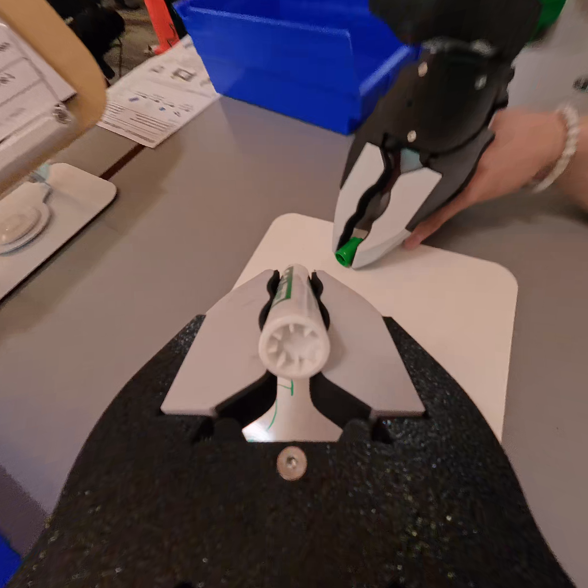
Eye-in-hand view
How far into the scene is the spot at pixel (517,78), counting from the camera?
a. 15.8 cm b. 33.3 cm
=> b
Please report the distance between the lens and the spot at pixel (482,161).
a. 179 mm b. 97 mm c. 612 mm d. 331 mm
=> a
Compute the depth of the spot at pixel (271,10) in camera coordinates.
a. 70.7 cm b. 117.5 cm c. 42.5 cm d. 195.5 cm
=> c
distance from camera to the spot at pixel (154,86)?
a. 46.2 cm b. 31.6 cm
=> a
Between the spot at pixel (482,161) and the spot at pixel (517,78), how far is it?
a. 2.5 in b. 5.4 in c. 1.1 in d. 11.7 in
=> d
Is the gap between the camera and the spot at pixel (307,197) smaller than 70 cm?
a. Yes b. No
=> a
